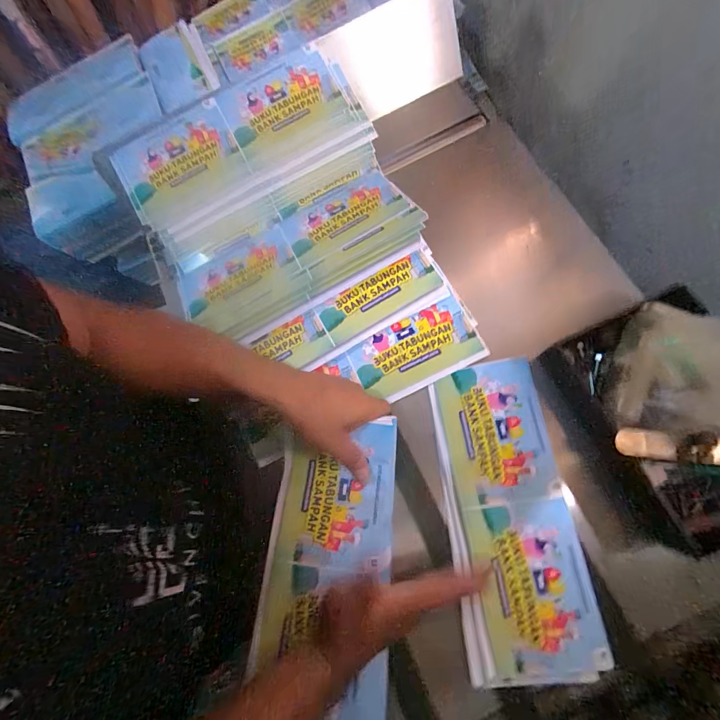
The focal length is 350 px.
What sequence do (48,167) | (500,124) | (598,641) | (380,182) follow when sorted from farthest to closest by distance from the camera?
(48,167), (500,124), (380,182), (598,641)

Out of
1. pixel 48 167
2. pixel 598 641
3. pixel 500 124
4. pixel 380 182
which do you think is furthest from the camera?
pixel 48 167

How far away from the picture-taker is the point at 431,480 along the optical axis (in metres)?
0.407

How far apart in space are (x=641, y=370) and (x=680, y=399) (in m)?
0.039

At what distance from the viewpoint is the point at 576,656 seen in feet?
1.104

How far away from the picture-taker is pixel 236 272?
46.1cm

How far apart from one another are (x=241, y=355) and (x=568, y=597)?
0.406 m

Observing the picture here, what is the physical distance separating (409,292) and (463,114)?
315mm

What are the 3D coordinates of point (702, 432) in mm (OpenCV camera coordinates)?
(316, 66, 324)

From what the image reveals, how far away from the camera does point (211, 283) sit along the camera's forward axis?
1.508ft

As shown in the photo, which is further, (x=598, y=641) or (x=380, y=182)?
(x=380, y=182)

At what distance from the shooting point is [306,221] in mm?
468

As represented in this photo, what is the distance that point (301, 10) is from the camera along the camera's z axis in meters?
0.710

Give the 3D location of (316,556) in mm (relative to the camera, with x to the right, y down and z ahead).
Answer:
(-45, 203, 363)

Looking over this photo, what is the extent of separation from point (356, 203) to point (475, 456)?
1.129ft

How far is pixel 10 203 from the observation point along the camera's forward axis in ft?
3.294

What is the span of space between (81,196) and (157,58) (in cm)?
32.3

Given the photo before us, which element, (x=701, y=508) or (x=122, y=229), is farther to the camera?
(x=122, y=229)

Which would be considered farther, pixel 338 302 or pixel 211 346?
pixel 338 302

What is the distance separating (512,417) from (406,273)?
21.0cm

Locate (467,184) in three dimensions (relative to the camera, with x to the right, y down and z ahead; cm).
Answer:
(18.6, -30.2, 60.6)

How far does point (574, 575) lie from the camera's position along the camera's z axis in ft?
1.156

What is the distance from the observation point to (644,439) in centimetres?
33.7
